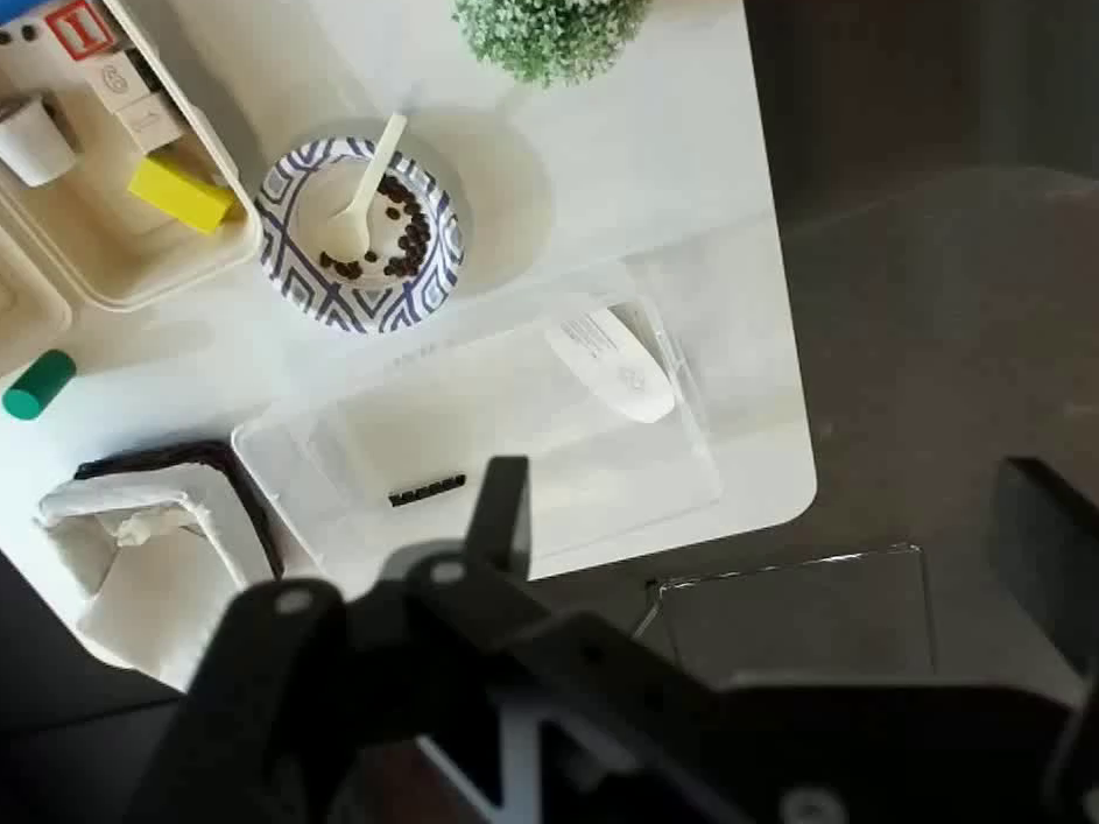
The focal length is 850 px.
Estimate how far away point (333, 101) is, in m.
0.610
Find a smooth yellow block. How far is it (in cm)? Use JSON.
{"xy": [182, 195], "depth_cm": 60.5}
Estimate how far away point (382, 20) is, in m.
0.583
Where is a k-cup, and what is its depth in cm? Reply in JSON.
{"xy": [30, 142], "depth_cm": 56.9}
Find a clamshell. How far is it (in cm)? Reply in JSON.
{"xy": [124, 247], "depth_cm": 65.3}
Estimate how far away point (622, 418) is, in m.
0.767
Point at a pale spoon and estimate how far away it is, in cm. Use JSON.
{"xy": [370, 183], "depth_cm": 61.0}
